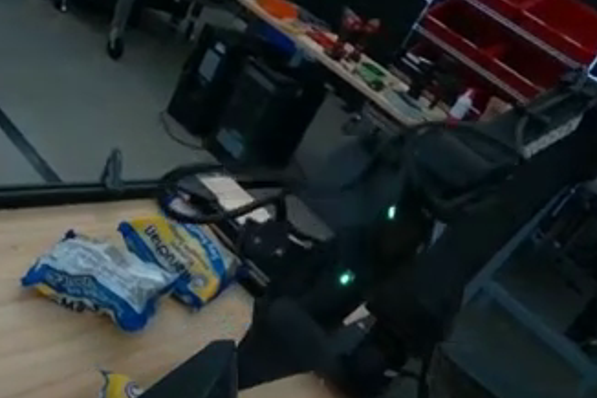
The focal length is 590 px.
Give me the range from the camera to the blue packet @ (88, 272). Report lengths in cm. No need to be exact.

56

